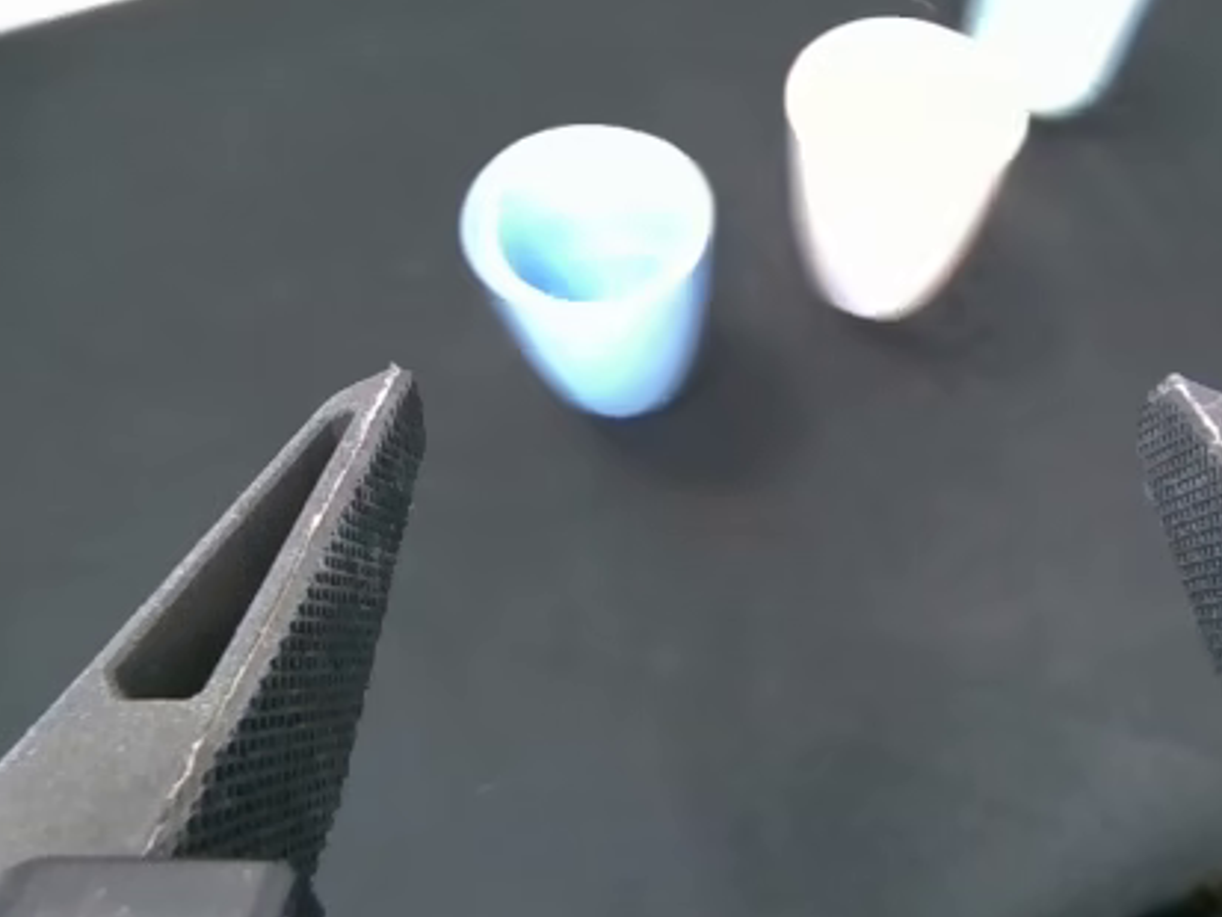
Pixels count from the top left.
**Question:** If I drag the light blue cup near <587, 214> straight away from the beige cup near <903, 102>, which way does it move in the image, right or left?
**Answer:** Left.

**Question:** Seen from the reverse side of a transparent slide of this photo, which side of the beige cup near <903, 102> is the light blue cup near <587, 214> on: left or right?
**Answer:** Right.

